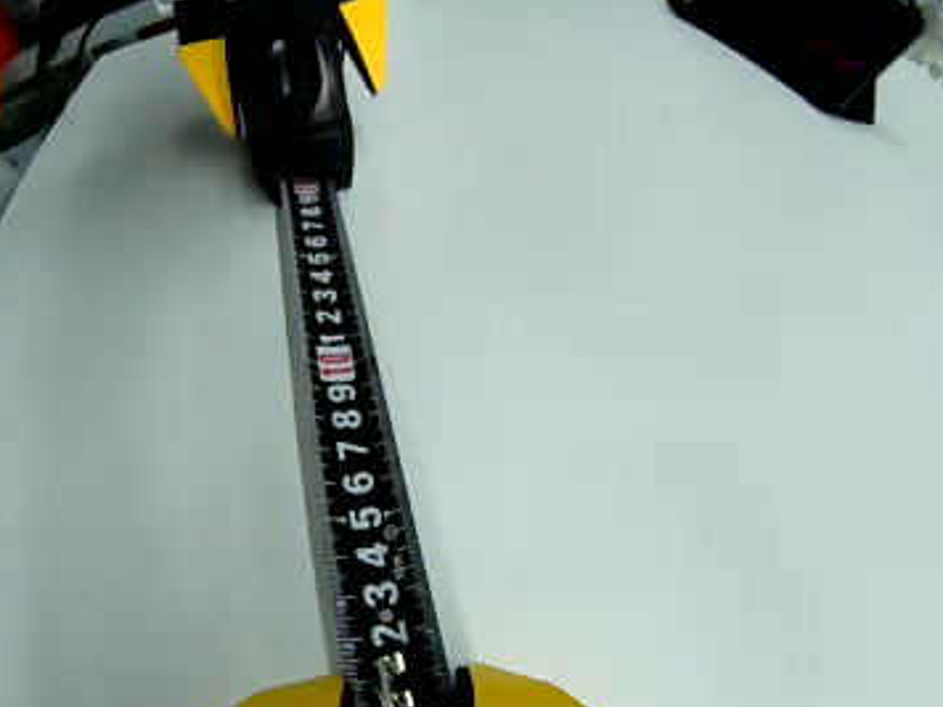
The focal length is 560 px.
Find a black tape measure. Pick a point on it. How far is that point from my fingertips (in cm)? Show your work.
Where the fingertips would meet: pixel (423, 654), depth ≈ 12.5 cm
Black tape measure: pixel (366, 549), depth ≈ 13.7 cm
Forward = object depth - fingertip depth = 13.7 - 12.5 = 1.2 cm
Right of the fingertips ≈ -1.4 cm
Down from the fingertips ≈ -2.4 cm
Distance = √(forward² + right² + down²) = √(1.2² + (-1.4)² + (-2.4)²) = 3.0 cm
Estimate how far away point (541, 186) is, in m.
0.230
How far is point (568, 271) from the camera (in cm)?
20.1
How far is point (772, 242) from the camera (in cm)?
20.9
